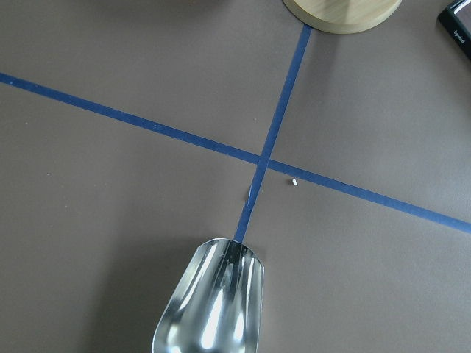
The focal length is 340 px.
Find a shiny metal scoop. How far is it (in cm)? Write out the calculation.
Location: (213, 310)
Opposite edges: (172, 294), (261, 300)
Size in pixels = sqrt((261 - 172)^2 + (300 - 294)^2) = 89 px
Real size: about 8.8 cm
Depth = focal length * real size / size in pixels = 340 * 8.8 / 89 = 33.6 cm
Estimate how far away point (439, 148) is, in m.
0.364
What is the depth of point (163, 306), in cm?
35.2
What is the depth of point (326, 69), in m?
0.369
